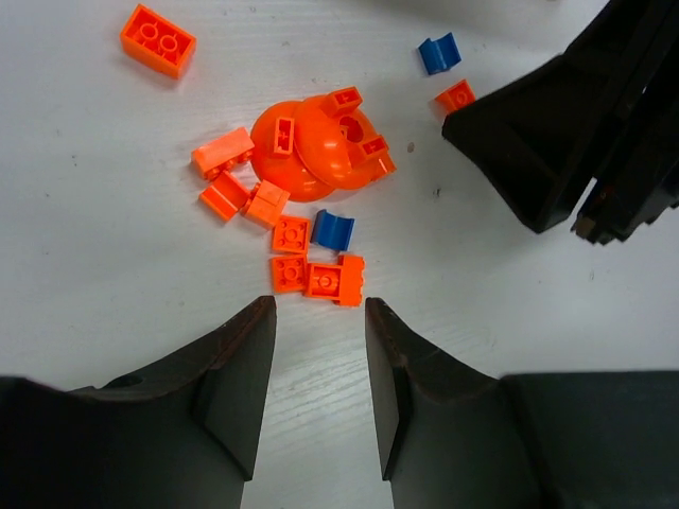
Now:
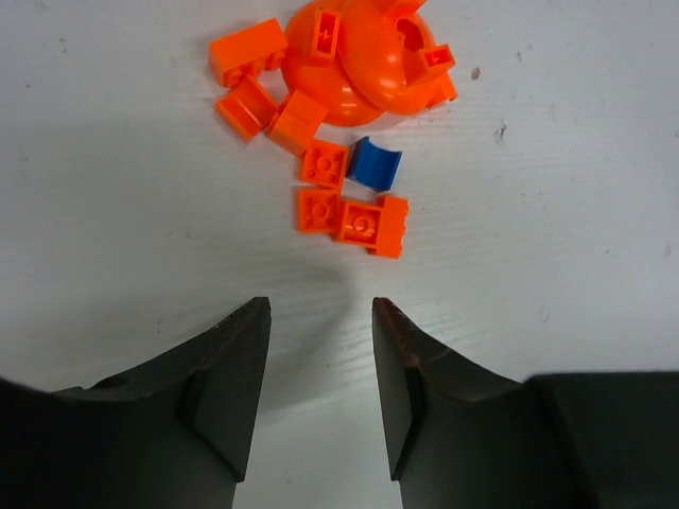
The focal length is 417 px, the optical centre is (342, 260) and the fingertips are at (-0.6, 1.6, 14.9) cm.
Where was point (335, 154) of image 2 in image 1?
[300, 225]
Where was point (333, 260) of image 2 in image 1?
[304, 313]
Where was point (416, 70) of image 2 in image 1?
[358, 157]
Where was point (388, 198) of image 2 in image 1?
[347, 257]
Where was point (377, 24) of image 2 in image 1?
[324, 124]
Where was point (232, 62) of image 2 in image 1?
[211, 163]
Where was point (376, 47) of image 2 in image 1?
[324, 141]
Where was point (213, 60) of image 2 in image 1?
[195, 163]
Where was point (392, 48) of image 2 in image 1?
[337, 140]
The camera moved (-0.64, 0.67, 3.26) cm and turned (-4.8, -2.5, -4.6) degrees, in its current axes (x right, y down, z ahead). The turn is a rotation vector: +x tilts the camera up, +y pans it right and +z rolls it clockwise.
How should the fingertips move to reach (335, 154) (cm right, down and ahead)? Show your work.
Same point in image 1: (300, 225)
Lens distortion: small
With the camera's turn undone = (300, 225) rotated by (4.8, 2.5, 4.6) degrees = (322, 187)
Parallax in y = 187 - 154 = 33 px
Pixels from centre = 187 - 260 = -73 px
Depth = (focal length * move down - pixels from centre * move ahead) / parallax = (417 * 0.67 - (-73) * 3.26) / 33 = (279.39 - (-237.98)) / 33 = 517.37 / 33 = 15.7 cm
Right of the camera = (x - centre x) * depth / focal length = (335 - 342) * 15.7 / 417 = -0.3 cm
Down from the camera = (y - centre y) * depth / focal length = (154 - 260) * 15.7 / 417 = -4.0 cm
From the fingertips = (right, down, depth) - fingertips = (-0.3, -4.0, 15.7) - (-0.6, 1.6, 14.9) = (0.3, -5.6, 0.8) cm
If I closed now, would that point be between the fingertips? no
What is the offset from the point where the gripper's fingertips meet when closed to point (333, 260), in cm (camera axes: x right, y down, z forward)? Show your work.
Same point in image 1: (304, 313)
Lens distortion: small
With the camera's turn undone = (304, 313) rotated by (4.8, 2.5, 4.6) degrees = (320, 275)
Parallax in y = 275 - 260 = 15 px
Pixels from centre = 275 - 260 = 15 px
Depth = (focal length * move down - pixels from centre * move ahead) / parallax = (417 * 0.67 - 15 * 3.26) / 15 = (279.39 - 48.9) / 15 = 230.49 / 15 = 15.4 cm
Right of the camera = (x - centre x) * depth / focal length = (333 - 342) * 15.4 / 417 = -0.3 cm
Down from the camera = (y - centre y) * depth / focal length = (260 - 260) * 15.4 / 417 = 0.0 cm
From the fingertips = (right, down, depth) - fingertips = (-0.3, 0.0, 15.4) - (-0.6, 1.6, 14.9) = (0.3, -1.6, 0.5) cm
If I closed now, would that point be between the fingertips? maybe
